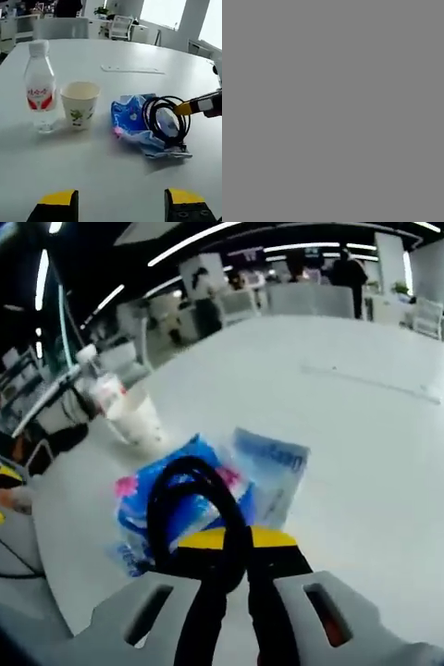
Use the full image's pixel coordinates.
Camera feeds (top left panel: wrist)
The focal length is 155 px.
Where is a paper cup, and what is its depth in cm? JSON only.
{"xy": [79, 103], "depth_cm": 25.6}
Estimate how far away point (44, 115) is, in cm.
25.0
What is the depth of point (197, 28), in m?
2.385
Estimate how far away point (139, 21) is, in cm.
386.4
